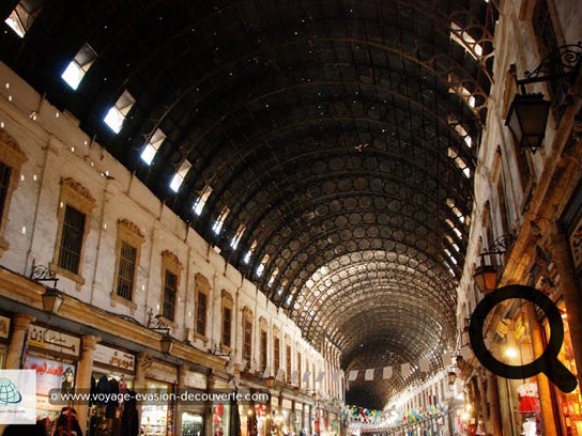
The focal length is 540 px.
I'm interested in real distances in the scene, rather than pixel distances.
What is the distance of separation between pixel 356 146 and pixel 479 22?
12.5 metres

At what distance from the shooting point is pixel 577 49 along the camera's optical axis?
7586 millimetres

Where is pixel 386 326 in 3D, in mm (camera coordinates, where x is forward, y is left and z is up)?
(63178, -11232, -12734)

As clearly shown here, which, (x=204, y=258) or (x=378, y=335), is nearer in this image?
(x=204, y=258)

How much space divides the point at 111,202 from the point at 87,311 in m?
3.97

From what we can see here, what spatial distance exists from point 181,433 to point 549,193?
623 inches

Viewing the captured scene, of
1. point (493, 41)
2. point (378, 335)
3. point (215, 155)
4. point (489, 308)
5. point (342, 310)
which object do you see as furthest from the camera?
point (378, 335)

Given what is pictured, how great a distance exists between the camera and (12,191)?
42.1 feet

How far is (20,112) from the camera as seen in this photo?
13261 millimetres

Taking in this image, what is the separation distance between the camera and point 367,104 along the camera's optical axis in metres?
23.3

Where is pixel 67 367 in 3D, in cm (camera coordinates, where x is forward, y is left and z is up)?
(1420, 588, -394)

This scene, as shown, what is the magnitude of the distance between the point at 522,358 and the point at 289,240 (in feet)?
65.1

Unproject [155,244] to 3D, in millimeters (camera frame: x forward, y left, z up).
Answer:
(19959, 5017, -972)

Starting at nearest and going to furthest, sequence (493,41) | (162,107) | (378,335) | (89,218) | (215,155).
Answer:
(493,41) < (89,218) < (162,107) < (215,155) < (378,335)

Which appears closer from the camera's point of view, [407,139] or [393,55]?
[393,55]

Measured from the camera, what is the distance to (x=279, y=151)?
26.5m

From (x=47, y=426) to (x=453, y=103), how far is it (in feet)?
52.4

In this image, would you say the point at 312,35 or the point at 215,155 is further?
the point at 215,155

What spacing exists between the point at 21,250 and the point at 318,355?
128 feet

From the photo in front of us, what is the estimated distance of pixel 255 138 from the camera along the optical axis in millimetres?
24059

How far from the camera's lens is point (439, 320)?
161 ft

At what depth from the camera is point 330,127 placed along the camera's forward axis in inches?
1019

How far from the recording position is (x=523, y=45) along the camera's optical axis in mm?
10446
